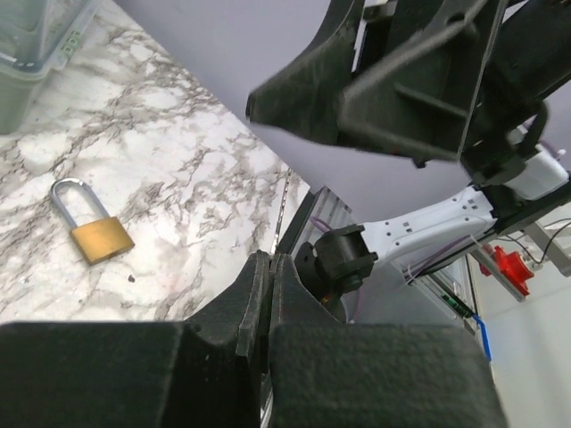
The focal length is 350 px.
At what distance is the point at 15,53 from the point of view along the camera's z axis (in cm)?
33.7

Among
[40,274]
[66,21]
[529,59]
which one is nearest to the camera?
[529,59]

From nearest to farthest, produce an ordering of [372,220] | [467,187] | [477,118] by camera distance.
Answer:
[477,118]
[467,187]
[372,220]

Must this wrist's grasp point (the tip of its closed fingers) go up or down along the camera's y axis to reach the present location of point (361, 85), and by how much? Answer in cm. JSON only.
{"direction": "up", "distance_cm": 7.2}

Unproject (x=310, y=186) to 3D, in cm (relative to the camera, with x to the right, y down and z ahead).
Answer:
(5.1, -7.5, 83.6)

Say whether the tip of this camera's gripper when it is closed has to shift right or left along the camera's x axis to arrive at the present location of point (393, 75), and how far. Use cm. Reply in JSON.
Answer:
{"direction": "right", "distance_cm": 5.1}

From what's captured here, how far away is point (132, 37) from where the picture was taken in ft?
2.239

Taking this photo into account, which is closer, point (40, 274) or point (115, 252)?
point (40, 274)

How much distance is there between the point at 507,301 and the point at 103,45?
3.065 meters

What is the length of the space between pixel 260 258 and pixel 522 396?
266.0 centimetres

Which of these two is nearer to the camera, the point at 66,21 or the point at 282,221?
the point at 66,21

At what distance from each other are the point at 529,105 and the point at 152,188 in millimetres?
458

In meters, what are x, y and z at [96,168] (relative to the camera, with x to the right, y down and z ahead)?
(-0.260, -0.068, 0.470)

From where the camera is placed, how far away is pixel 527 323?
244.0cm

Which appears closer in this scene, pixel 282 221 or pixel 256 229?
pixel 256 229

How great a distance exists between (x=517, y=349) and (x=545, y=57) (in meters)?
2.726

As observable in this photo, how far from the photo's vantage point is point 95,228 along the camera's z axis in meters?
0.404

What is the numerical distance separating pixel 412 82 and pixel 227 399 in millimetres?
153

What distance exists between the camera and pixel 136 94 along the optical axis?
60.2 cm

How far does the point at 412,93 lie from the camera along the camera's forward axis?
0.525 ft

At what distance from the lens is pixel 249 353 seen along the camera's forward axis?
0.074 meters

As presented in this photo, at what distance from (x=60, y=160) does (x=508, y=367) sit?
276.1 centimetres

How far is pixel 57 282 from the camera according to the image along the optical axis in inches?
14.34

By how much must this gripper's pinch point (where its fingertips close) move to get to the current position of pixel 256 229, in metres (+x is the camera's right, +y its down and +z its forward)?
(-0.049, 0.001, 0.458)

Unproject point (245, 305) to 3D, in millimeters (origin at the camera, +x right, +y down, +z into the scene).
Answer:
(-11, 22, 89)

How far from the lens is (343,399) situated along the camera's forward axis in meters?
0.030

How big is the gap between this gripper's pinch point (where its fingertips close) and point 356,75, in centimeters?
14.5
